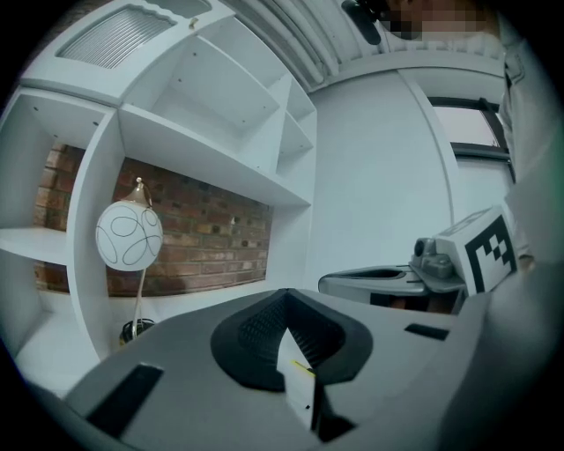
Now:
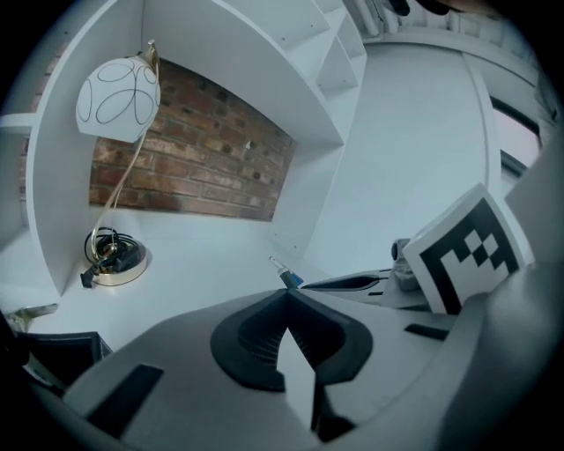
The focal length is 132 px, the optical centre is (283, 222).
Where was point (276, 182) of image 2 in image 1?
[262, 243]
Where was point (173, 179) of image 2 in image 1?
[175, 264]
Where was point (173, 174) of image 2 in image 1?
[175, 261]
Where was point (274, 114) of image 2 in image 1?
[249, 194]
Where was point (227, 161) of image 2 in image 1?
[218, 239]
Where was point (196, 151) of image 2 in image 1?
[190, 238]
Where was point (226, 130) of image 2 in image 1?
[213, 214]
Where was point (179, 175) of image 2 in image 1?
[180, 260]
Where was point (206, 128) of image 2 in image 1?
[195, 216]
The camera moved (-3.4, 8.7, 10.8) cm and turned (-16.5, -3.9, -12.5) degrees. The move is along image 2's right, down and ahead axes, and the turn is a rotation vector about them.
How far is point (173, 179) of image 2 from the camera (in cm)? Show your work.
Match in image 1: (175, 264)
Lens distortion: too large to triangulate
Depth by eye: about 34.9 cm
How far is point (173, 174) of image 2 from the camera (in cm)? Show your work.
Match in image 1: (175, 261)
Lens distortion: too large to triangulate
Depth by eye: about 34.4 cm
